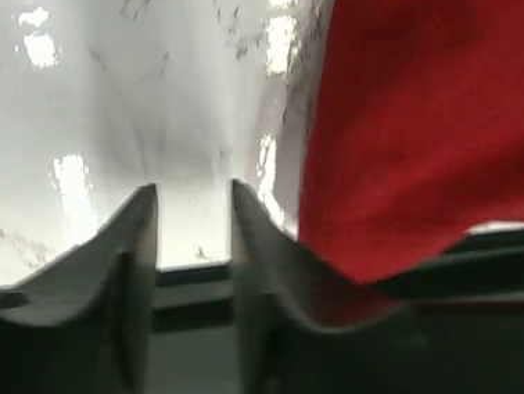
Measured left/right from the fingertips, the red cloth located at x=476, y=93 sits 0.068 meters right.
The fingertips would come level with the red cloth after a forward move of 0.007 meters.
